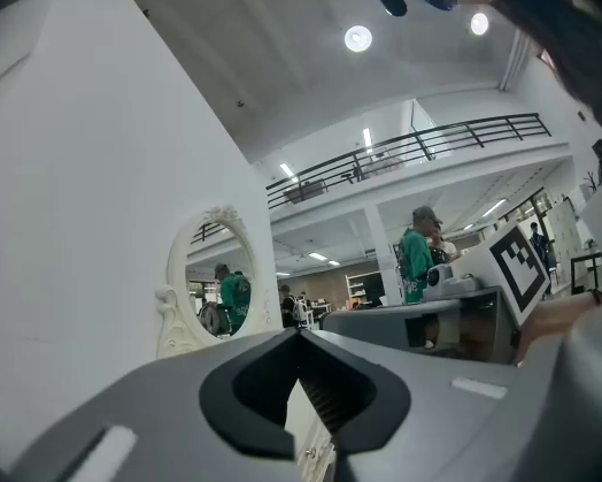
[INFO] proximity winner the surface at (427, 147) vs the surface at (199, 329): the surface at (199, 329)
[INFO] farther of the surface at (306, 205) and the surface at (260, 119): the surface at (260, 119)
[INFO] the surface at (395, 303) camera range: 2.4 meters
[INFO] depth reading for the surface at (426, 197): 2.9 meters
